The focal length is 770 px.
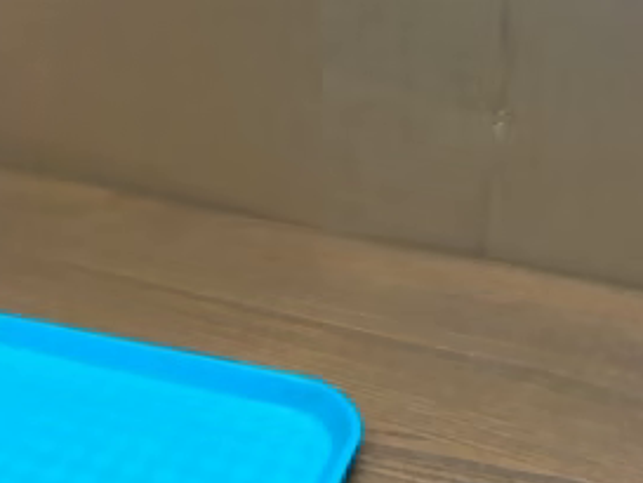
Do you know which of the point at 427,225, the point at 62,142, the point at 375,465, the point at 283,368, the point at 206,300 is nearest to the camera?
the point at 375,465

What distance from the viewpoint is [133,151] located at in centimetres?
77.3

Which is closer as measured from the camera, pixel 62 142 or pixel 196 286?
pixel 196 286

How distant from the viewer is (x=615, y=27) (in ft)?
1.766

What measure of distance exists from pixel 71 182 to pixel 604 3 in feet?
1.798

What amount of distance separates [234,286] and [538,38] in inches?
11.48

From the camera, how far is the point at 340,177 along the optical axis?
0.678 meters

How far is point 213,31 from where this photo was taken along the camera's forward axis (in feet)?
2.217

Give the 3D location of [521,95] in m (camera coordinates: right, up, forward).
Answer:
(0.152, 0.111, 0.584)

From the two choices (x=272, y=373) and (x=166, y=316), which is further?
(x=166, y=316)

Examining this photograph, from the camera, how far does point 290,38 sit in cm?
64.6

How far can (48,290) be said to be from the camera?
575 mm

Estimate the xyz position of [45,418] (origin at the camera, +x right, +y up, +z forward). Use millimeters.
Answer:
(-155, -99, 424)

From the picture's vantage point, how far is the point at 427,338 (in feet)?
1.710

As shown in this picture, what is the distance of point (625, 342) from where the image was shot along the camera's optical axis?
519 millimetres

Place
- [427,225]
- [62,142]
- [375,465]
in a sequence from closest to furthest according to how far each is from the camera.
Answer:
[375,465] < [427,225] < [62,142]

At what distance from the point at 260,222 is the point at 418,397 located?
30.3cm

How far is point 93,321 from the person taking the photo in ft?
1.750

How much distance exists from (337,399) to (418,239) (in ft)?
0.900

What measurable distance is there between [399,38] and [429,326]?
0.231m

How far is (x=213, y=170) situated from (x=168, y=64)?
10.6 centimetres

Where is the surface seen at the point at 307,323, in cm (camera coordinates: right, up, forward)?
(-1.0, -5.8, 53.6)

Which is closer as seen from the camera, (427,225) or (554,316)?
(554,316)
